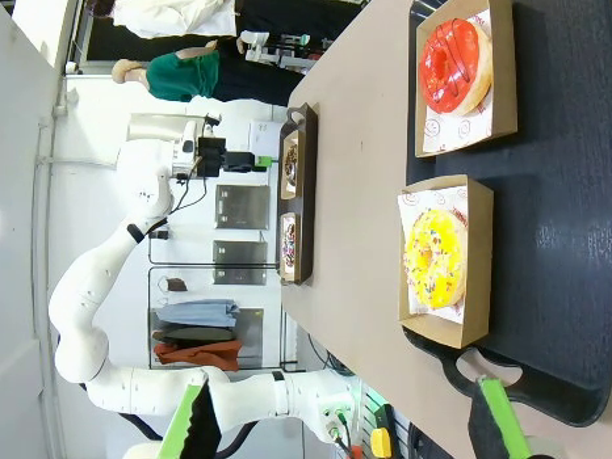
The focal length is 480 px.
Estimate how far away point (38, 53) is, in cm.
318.4
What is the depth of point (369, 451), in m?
0.998
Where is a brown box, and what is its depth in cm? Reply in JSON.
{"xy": [449, 333], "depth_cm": 39.9}
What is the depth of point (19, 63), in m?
2.812
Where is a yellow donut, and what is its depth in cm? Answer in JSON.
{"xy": [437, 241], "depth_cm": 41.3}
